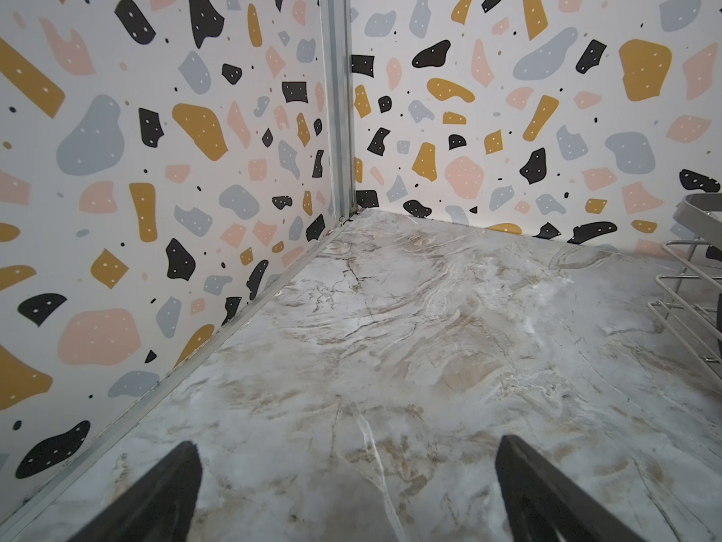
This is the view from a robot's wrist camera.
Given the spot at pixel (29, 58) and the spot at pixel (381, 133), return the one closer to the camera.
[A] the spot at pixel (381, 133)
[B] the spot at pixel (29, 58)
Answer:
B
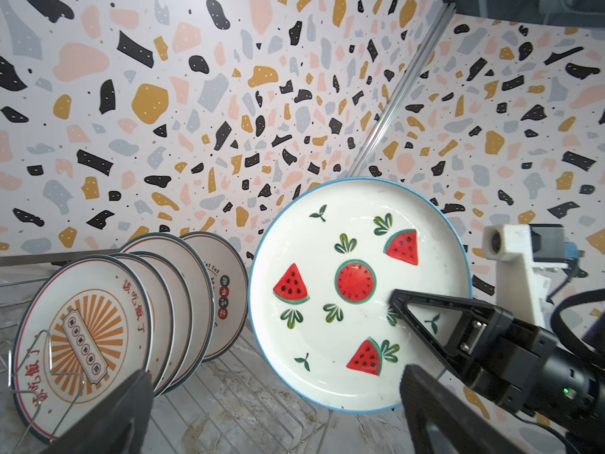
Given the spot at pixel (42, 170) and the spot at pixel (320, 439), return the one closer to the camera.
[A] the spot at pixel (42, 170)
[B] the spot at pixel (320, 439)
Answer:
A
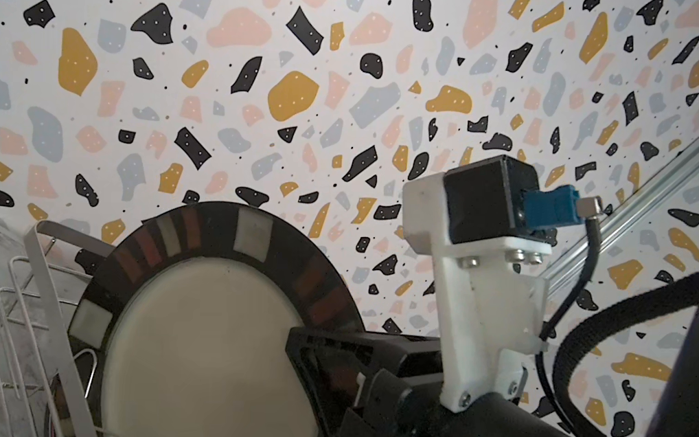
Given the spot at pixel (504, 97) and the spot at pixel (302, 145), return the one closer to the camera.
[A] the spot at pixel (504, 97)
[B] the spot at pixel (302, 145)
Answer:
B
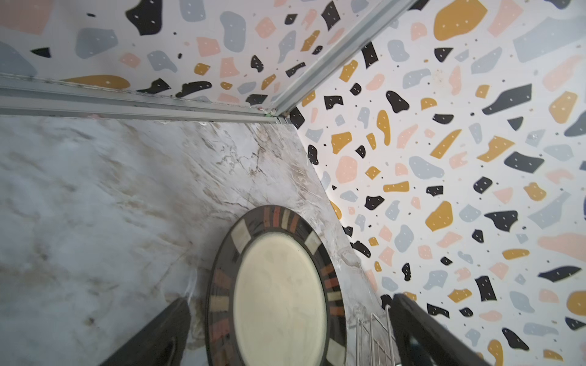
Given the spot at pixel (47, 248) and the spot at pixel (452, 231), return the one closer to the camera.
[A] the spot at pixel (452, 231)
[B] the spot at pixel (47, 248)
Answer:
B
